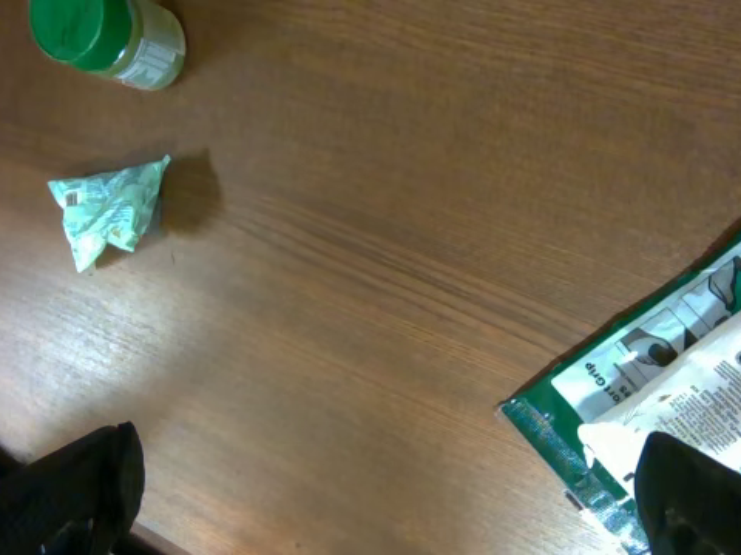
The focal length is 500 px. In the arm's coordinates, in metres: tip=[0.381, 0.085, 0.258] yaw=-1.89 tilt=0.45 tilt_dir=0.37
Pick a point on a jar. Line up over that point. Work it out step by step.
Jar: pixel (111, 37)
Going straight down, the gripper lands at: (491, 296)
Gap right in the picture ≈ -0.245 m
Gap up in the picture ≈ 0.174 m
Picture right, in the arm's axes = (cos(yaw), sin(yaw)) = (cos(-1.89), sin(-1.89)) = (-0.314, -0.949)
Picture up, in the arm's axes = (-sin(yaw), cos(yaw)) = (0.949, -0.314)
Move = gap right × picture right + gap up × picture up = -0.245 × (-0.314, -0.949) + 0.174 × (0.949, -0.314) = (0.242, 0.178) m
Target = tip + move = (0.381, 0.085) + (0.242, 0.178) = (0.623, 0.263) m
Length of the move = √(0.242² + 0.178²) = 0.300 m
Lined up before the move (within 0.02 m)? 0.300 ≥ 0.02, so no
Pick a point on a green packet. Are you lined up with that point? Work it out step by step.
Green packet: pixel (108, 201)
Going straight down, the gripper lands at: (491, 296)
Gap right in the picture ≈ -0.298 m
Gap up in the picture ≈ 0.069 m
Picture right, in the arm's axes = (cos(yaw), sin(yaw)) = (cos(-1.89), sin(-1.89)) = (-0.314, -0.949)
Picture up, in the arm's axes = (-sin(yaw), cos(yaw)) = (0.949, -0.314)
Move = gap right × picture right + gap up × picture up = -0.298 × (-0.314, -0.949) + 0.069 × (0.949, -0.314) = (0.159, 0.261) m
Target = tip + move = (0.381, 0.085) + (0.159, 0.261) = (0.540, 0.346) m
Length of the move = √(0.159² + 0.261²) = 0.306 m
Lined up (within 0.02 m)? 0.306 ≥ 0.02, so no
